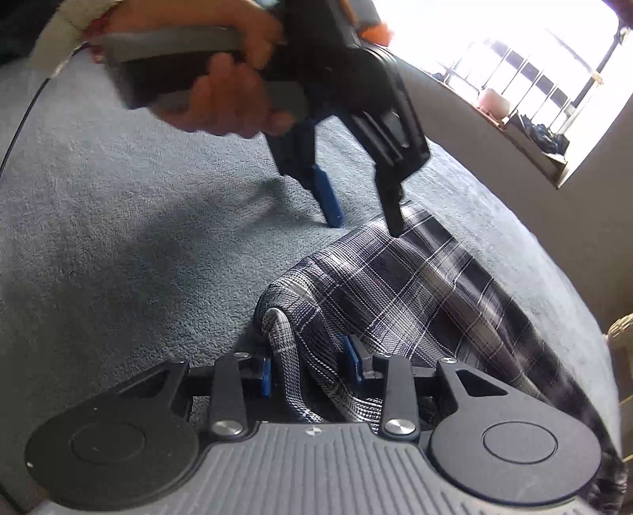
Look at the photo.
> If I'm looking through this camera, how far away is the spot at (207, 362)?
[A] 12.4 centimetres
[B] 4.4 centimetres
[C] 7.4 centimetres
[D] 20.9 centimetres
[A] 12.4 centimetres
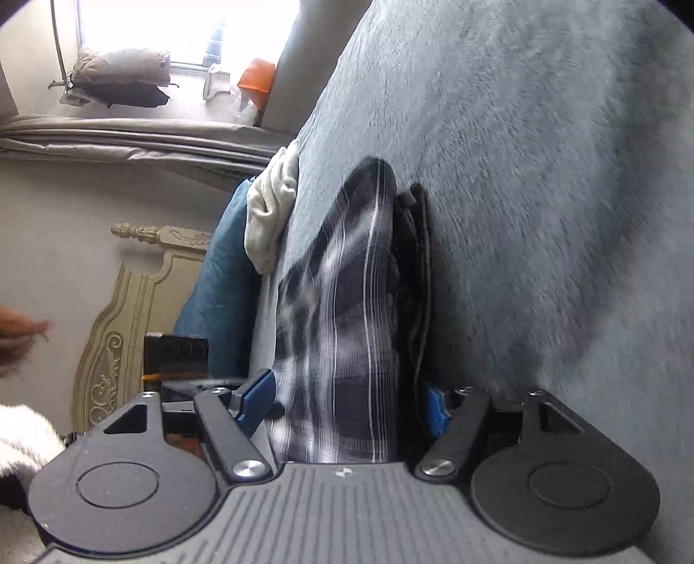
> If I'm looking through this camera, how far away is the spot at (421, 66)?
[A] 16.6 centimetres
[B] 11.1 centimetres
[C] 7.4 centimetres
[A] 16.6 centimetres
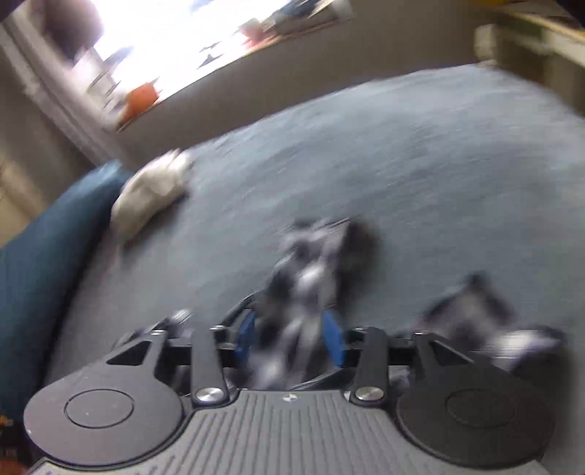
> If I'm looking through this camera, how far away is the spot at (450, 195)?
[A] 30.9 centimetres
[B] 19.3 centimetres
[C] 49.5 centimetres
[A] 30.9 centimetres
